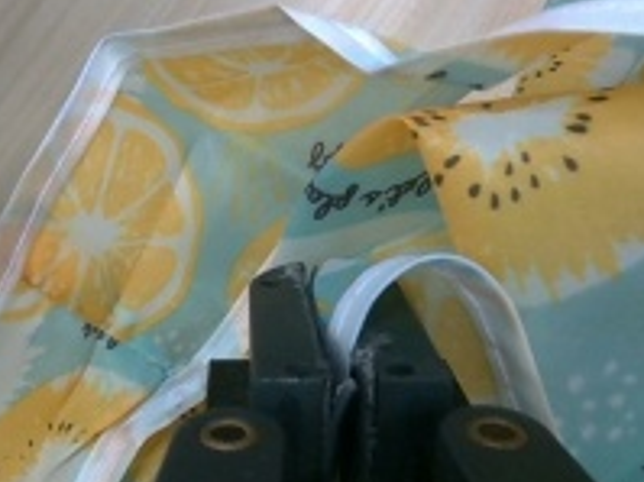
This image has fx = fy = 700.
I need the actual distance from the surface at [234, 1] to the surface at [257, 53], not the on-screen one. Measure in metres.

Approx. 0.034 metres.

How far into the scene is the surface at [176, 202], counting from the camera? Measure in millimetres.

Approx. 194 millimetres.

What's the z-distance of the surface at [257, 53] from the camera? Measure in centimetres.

Approx. 19.7 centimetres.

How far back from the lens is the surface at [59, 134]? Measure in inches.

Approx. 8.0 inches.

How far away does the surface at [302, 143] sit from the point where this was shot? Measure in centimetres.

Approx. 18.7 centimetres.

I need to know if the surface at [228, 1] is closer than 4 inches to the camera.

Nope.

